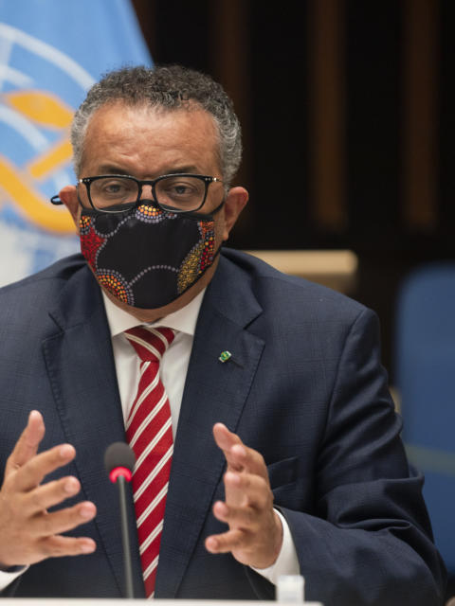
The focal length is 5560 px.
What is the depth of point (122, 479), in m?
5.419
